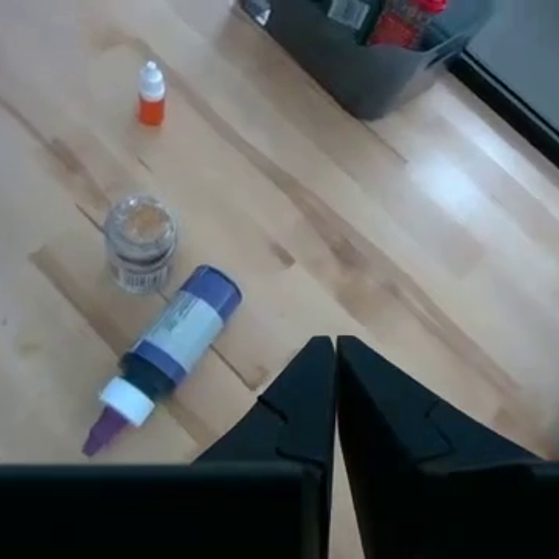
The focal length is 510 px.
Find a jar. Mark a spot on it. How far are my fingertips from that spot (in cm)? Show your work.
Where the fingertips would meet: at (345, 364), depth ≈ 10.9 cm
Jar: at (138, 227), depth ≈ 27.3 cm
Ahead = object depth - fingertip depth = 27.3 - 10.9 = 16.4 cm
Right of the fingertips ≈ -9.6 cm
Down from the fingertips ≈ -4.6 cm
Distance = √(ahead² + right² + down²) = √(16.4² + (-9.6)² + (-4.6)²) = 19.6 cm
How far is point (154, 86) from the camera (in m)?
0.342
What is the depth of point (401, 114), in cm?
44.7
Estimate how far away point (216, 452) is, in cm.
6.1
